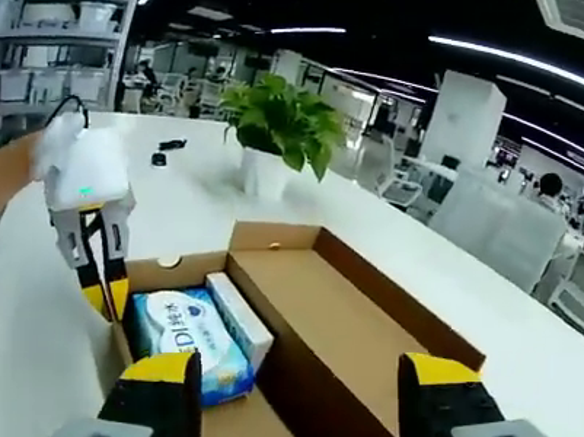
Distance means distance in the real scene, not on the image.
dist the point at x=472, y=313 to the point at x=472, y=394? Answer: approximately 63.6 centimeters
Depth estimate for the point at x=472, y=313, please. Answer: approximately 57.5 centimeters
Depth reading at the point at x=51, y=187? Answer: approximately 21.0 centimeters
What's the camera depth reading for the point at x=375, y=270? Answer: approximately 40.6 centimeters
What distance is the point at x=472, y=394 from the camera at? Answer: approximately 6.7 centimeters
